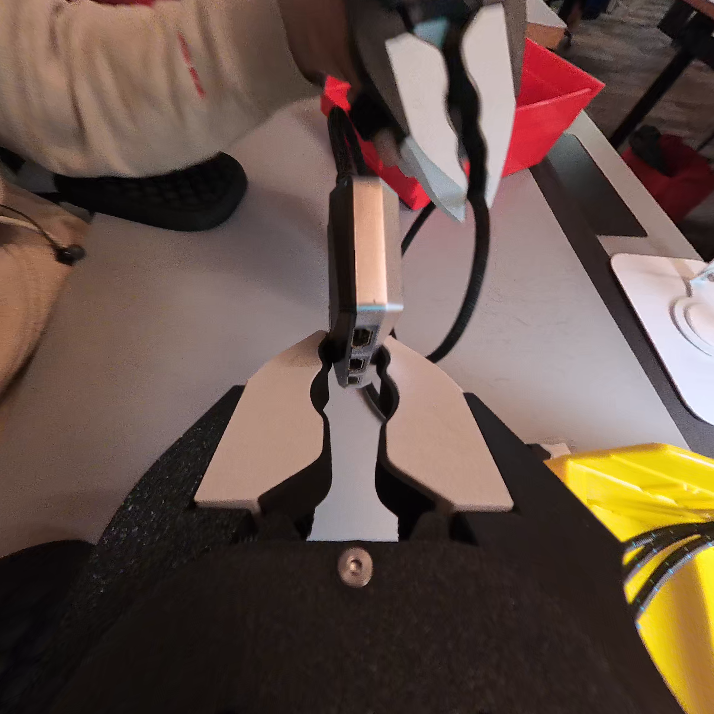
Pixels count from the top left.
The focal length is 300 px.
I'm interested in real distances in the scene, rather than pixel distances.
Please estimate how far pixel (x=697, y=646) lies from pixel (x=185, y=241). Around 529 millimetres.
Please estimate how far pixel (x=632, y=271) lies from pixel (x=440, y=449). Around 462 millimetres.
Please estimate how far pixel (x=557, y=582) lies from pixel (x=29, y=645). Around 250 millimetres.
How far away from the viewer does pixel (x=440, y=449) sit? Around 75 millimetres.
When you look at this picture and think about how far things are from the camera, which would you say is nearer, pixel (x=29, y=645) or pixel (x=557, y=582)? Pixel (x=557, y=582).
